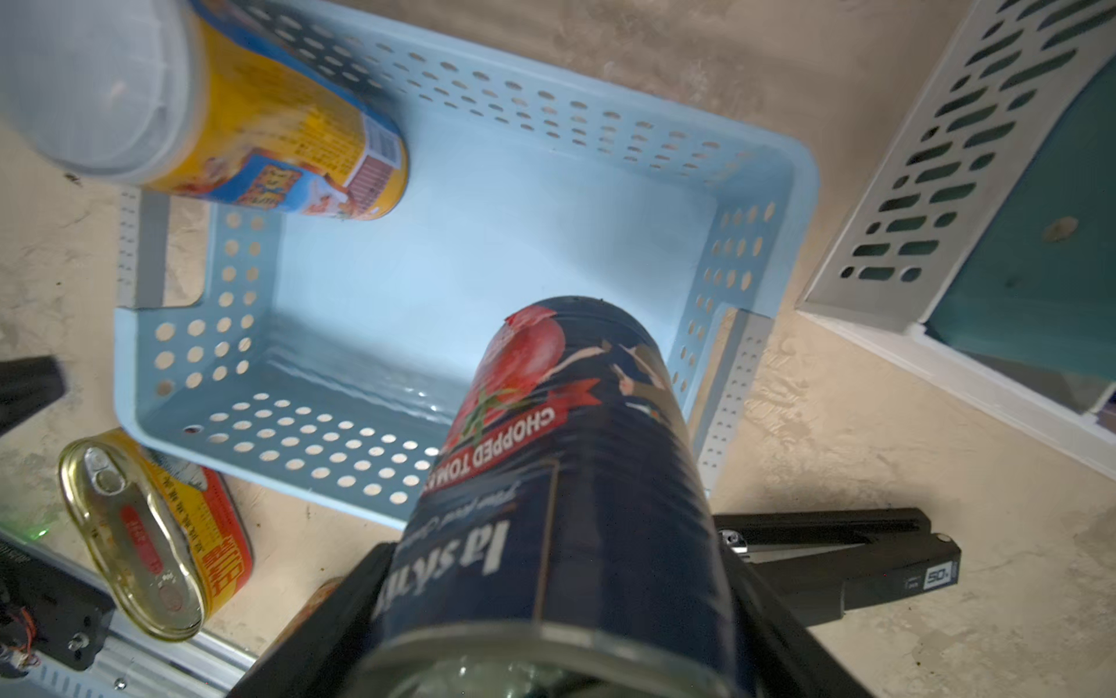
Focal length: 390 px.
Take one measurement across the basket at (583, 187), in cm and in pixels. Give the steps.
Actual size: about 21.6 cm
Edge pixels: (374, 519), (510, 55)
Size in the image = sqrt((510 - 374)^2 + (519 - 55)^2) = 484 px
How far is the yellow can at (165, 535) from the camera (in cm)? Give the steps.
Actual size: about 13.6 cm
Edge pixels: (113, 430), (206, 618)
Size in the image = sqrt((206 - 113)^2 + (618 - 430)^2) = 210 px
Distance from the camera = focal length * actual size / size in the image = 390 * 13.6 / 210 = 25.3 cm
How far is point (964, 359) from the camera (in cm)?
16.1
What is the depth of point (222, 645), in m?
0.334
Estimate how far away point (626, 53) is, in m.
0.231
